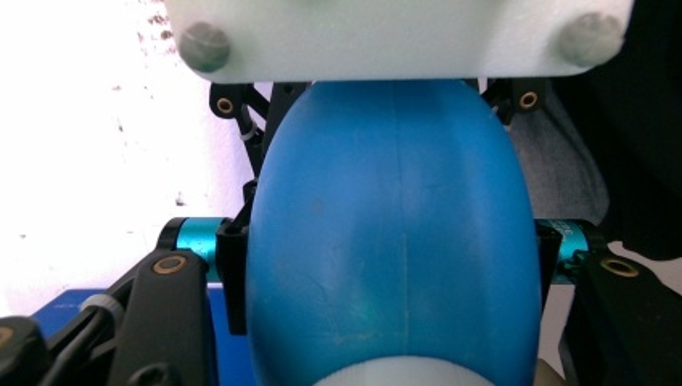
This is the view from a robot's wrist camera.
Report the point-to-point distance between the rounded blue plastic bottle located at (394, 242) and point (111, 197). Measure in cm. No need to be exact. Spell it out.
Thirty-two centimetres

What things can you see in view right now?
I can see a rounded blue plastic object, black gripper arms with teal cylindrical parts, a white block with two round grey pads, and a bright pale surface.

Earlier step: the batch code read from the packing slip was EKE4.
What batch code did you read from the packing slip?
EKE4

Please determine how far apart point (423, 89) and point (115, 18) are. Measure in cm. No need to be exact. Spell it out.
Twenty-eight centimetres

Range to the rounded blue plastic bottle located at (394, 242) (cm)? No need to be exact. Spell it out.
Six centimetres

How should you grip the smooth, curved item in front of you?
Firmly and evenly on both sides, without crushing it.

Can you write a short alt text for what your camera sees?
A smooth, rounded blue object sits between the black arms of a robot gripper.

